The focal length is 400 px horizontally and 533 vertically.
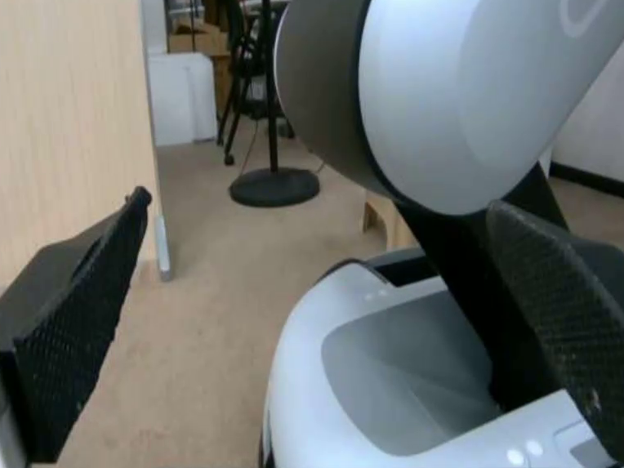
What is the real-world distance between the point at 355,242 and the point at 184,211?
2.357 feet

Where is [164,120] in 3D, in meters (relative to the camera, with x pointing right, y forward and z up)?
(-1.046, 2.733, 0.605)

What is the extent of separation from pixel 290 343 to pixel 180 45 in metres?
3.344

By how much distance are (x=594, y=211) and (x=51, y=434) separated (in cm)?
173.2

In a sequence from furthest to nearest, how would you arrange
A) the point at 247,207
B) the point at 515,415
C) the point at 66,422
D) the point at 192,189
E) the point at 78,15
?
the point at 192,189, the point at 247,207, the point at 78,15, the point at 515,415, the point at 66,422

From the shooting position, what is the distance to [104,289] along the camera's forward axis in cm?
9.2

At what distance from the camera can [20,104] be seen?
98.4cm

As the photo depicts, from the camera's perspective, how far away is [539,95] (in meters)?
0.212

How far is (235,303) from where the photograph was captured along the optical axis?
3.301 ft

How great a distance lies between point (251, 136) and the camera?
2740mm

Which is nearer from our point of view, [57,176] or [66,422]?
[66,422]

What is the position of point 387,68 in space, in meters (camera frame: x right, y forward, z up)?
(0.040, 0.213, 0.067)

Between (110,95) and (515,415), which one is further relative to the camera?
(110,95)

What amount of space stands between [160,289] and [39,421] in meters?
1.059

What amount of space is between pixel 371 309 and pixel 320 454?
17.5 cm

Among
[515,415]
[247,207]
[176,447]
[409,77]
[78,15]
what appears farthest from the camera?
[247,207]

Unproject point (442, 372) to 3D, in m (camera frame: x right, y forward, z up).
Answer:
(0.166, 0.521, -0.132)

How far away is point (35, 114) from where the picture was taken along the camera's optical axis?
39.48 inches

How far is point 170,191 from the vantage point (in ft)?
5.872

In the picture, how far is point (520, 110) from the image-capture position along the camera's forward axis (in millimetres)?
209

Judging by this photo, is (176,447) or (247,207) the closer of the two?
(176,447)

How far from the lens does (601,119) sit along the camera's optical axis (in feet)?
5.049

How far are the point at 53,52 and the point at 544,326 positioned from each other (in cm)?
121.1
